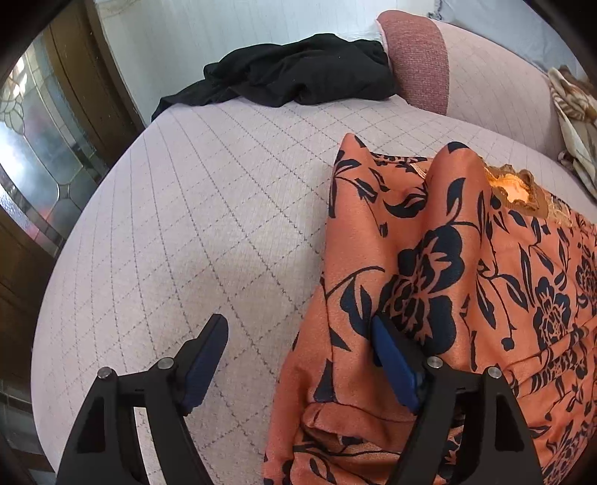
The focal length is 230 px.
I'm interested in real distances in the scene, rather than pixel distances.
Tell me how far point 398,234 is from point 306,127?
206mm

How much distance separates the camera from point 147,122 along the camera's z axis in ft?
2.054

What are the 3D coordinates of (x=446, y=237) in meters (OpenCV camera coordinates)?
(0.069, -0.009, 0.090)

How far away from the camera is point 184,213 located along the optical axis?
0.203 metres

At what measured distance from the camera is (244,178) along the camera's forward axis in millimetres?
219

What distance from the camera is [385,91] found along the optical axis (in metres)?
0.271

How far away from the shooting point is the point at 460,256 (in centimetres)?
8.4

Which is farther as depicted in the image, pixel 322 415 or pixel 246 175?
pixel 246 175

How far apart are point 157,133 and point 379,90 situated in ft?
1.283

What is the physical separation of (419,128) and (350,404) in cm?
33.1

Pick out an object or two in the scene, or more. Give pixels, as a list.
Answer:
- patterned blanket (576,122)

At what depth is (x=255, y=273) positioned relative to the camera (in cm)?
16.1

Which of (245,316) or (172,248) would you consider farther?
(172,248)

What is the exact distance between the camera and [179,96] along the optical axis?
358 mm

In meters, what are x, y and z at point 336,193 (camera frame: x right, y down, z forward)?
(0.023, -0.038, 0.133)

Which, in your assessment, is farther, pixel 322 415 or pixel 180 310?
pixel 180 310

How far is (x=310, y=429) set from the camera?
8.9cm

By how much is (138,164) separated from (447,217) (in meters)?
0.397
